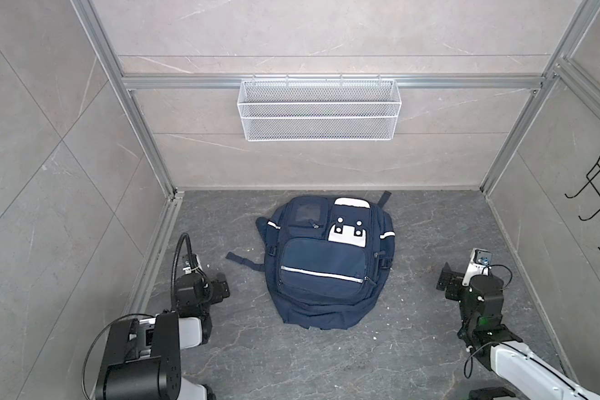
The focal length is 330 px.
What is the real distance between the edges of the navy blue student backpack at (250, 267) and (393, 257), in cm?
43.6
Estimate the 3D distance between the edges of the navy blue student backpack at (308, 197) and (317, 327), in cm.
42.5
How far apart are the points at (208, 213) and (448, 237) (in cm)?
82.0
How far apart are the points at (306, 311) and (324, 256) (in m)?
0.165
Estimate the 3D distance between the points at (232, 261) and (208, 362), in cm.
29.9
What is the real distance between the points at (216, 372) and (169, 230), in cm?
53.0
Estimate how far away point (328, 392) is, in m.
0.803
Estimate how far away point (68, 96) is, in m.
0.761
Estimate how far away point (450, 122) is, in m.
1.054
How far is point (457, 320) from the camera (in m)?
0.920
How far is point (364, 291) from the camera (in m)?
0.919
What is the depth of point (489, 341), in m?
0.625
